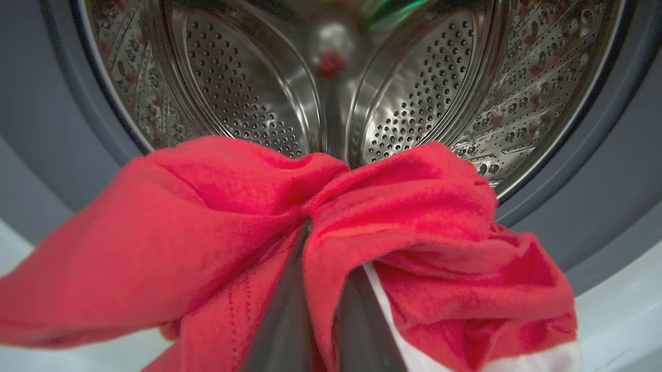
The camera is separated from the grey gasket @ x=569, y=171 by 5.7 in.
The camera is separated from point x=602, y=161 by 5.1 in.
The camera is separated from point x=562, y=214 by 5.4 in.
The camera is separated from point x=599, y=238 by 4.6 in.
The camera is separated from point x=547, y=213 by 5.8 in.
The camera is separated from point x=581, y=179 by 5.4 in.
